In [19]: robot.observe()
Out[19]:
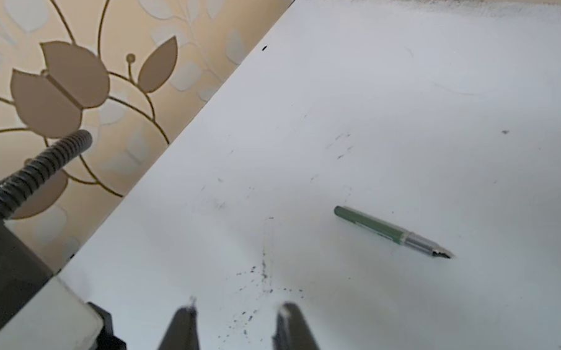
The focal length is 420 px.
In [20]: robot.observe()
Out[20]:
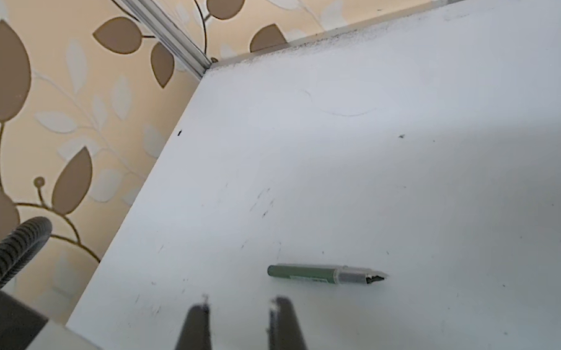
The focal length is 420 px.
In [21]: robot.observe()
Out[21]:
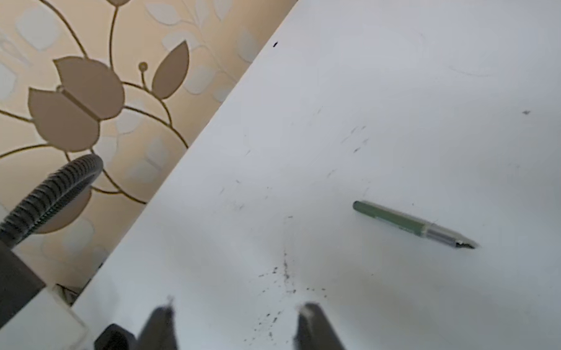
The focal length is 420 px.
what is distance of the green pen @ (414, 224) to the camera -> Approx. 42.1 cm
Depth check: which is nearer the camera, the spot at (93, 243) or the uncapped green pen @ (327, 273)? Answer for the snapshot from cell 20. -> The uncapped green pen @ (327, 273)
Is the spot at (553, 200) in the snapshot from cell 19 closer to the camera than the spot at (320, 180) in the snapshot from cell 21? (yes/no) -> Yes
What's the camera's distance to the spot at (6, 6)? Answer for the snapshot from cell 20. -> Approx. 60.2 cm
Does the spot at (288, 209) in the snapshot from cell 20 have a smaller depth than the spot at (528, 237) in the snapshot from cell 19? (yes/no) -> No
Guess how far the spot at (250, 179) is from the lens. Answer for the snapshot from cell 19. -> Approx. 57.7 cm
